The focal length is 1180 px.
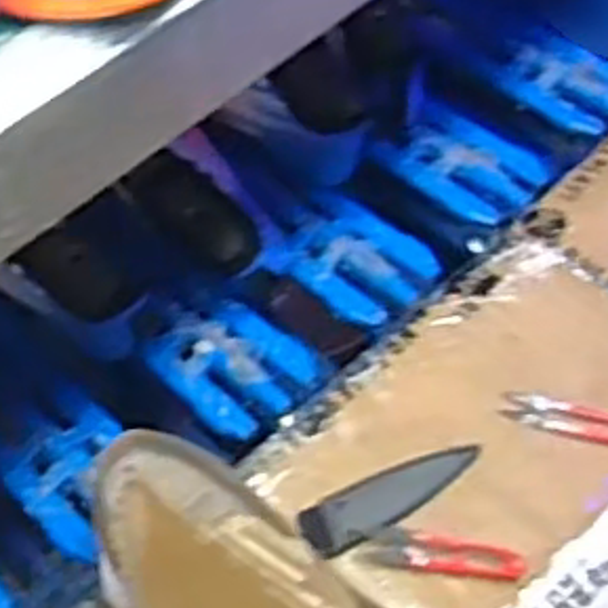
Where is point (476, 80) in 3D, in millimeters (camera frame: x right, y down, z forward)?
(154, -202, 1081)

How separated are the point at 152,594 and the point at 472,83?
61.3 cm

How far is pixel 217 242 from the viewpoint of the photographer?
88.8 cm

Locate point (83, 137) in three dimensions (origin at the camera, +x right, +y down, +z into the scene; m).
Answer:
(-0.097, -0.073, 0.509)

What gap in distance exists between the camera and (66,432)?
853 mm

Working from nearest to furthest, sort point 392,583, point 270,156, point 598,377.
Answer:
point 392,583, point 598,377, point 270,156

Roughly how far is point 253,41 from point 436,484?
349 millimetres

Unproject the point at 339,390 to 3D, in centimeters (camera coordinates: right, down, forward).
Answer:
(2.4, 6.0, 83.7)

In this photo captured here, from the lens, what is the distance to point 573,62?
1.081m

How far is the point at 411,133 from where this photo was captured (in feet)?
3.327

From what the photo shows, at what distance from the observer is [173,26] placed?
0.515 metres

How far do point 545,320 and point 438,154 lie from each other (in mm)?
202

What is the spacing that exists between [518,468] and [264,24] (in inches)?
14.93

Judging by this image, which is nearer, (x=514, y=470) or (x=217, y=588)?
(x=217, y=588)

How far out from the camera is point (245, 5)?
543mm

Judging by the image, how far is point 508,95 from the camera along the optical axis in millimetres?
1074

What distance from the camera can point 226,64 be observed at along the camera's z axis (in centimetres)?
55.4

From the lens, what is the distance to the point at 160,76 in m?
0.526

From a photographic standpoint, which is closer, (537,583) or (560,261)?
(537,583)

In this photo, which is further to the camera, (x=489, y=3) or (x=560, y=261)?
(x=489, y=3)

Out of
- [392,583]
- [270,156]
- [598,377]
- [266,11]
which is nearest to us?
[266,11]

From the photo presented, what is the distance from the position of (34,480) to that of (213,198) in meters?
0.251

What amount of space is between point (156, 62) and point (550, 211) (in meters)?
0.487
